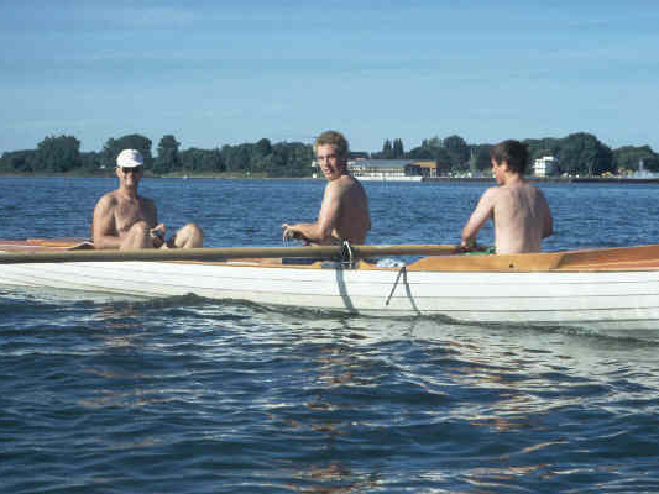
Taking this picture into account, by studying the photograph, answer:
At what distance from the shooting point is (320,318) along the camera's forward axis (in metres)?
9.19

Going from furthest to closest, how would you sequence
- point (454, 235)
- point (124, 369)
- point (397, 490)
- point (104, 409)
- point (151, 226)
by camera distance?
point (454, 235) → point (151, 226) → point (124, 369) → point (104, 409) → point (397, 490)

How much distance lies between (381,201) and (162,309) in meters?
58.5

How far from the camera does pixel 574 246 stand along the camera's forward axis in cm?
2267

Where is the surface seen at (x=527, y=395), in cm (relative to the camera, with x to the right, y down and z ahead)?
(148, 111, 619)

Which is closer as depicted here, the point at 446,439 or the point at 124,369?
the point at 446,439

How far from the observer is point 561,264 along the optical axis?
25.9ft

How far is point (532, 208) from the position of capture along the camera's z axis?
8.01m

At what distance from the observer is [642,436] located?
530 cm

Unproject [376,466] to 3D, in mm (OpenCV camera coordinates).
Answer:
(273, 1275, 4817)

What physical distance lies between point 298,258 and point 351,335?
1446mm

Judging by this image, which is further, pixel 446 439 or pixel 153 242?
pixel 153 242

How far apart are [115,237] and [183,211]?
31.9 metres

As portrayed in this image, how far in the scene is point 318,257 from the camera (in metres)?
8.97

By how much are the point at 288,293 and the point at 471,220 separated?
2471 millimetres

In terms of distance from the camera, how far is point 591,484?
457 centimetres

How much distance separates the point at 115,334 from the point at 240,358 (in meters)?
1.71

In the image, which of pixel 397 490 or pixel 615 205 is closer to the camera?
pixel 397 490

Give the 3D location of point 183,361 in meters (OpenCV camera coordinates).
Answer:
(-1.28, 1.00, 7.27)

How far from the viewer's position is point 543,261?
7.82 m

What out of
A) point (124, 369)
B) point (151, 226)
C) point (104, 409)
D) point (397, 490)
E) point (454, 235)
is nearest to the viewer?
point (397, 490)

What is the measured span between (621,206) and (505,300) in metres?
54.5

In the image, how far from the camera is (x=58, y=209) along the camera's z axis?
4005 centimetres
